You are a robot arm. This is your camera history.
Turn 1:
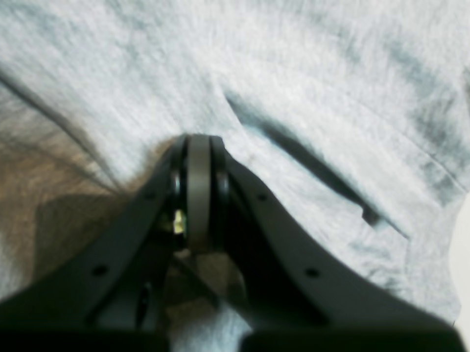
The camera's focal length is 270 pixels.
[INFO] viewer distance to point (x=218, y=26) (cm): 10.5
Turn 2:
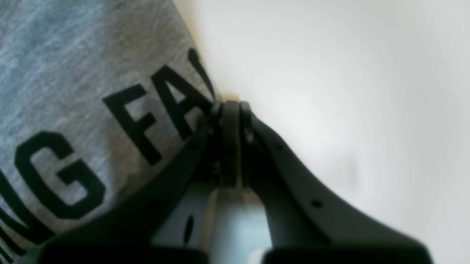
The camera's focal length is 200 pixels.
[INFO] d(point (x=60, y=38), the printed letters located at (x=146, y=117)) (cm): 6.5
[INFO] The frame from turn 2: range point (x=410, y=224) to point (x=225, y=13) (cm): 15.4
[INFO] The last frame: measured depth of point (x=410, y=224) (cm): 11.0
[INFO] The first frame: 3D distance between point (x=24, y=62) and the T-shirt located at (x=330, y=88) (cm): 11.7
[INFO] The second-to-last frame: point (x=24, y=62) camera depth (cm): 8.2
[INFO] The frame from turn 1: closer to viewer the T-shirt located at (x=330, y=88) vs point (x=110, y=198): point (x=110, y=198)
